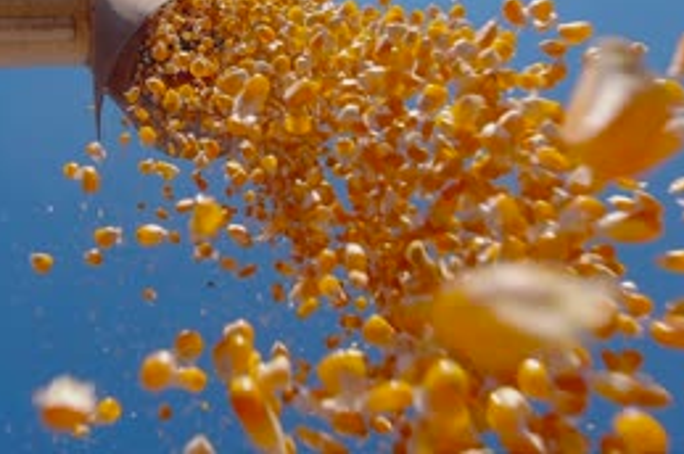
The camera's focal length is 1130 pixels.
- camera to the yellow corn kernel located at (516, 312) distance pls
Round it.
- 7 cm.
